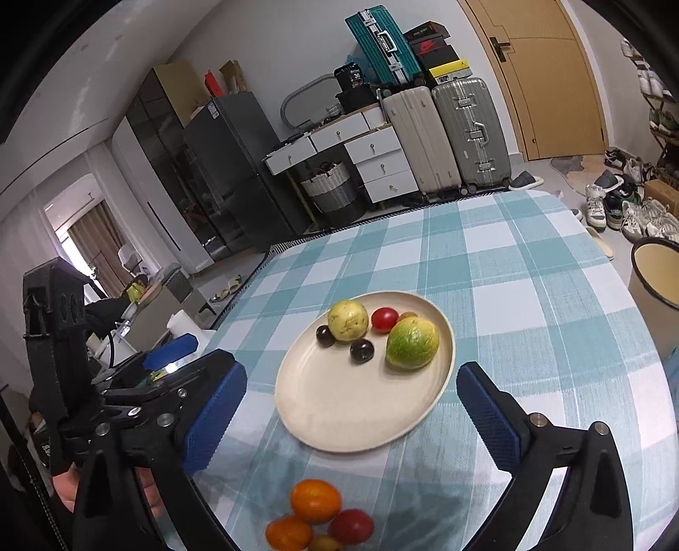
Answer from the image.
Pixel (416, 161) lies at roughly 147.6 cm from the camera.
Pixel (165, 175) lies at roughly 211.6 cm from the camera.
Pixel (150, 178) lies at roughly 217.0 cm from the camera.
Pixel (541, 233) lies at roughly 30.1 cm from the camera.
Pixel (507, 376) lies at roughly 19.3 cm from the camera.
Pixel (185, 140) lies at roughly 168.9 cm from the camera.
